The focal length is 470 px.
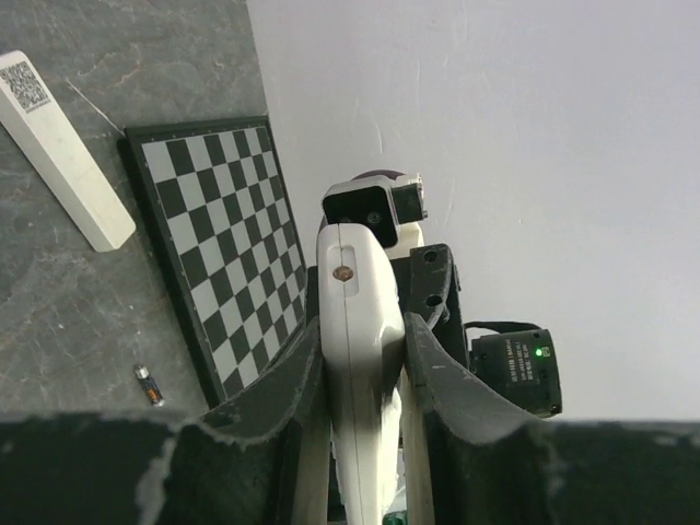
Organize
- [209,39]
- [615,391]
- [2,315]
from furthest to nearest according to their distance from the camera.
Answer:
1. [615,391]
2. [209,39]
3. [2,315]

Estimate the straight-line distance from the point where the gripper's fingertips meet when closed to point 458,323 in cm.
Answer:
10.4

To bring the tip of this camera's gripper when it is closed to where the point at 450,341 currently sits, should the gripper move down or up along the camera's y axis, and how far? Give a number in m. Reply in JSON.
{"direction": "down", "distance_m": 0.021}

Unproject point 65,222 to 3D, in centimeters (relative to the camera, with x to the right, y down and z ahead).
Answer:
(-21.7, -3.0, 37.0)

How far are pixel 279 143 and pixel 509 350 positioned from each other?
1.999 feet

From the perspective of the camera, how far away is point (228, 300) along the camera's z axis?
534mm

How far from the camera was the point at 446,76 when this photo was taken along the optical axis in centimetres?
72.2

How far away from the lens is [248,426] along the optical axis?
68 millimetres

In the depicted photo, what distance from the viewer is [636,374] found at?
738 mm

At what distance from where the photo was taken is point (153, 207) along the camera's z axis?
438 millimetres

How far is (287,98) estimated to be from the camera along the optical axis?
2.583 ft

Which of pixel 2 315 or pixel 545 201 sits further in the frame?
pixel 545 201

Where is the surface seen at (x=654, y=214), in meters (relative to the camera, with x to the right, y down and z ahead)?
(0.458, -0.071, 0.685)

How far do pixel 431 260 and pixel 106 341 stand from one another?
28.7 centimetres

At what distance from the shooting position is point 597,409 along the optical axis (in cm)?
76.6

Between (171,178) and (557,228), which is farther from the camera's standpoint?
(557,228)

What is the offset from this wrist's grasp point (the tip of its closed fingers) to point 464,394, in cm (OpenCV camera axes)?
(1.5, 0.4, -6.6)

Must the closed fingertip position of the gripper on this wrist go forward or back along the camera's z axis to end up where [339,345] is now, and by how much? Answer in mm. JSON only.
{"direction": "back", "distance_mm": 39}

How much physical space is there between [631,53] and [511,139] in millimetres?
199

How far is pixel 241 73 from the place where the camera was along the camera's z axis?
68.9 cm

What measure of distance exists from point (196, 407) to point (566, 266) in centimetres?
57.4

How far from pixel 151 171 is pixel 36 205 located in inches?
4.35

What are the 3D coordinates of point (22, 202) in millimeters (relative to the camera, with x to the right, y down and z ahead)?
(-228, -42, 339)

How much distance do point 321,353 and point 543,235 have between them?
0.699 meters

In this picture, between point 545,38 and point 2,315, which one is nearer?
point 2,315

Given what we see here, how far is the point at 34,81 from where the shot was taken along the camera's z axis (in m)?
0.336

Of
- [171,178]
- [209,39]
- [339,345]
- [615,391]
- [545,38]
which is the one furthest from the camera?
[615,391]
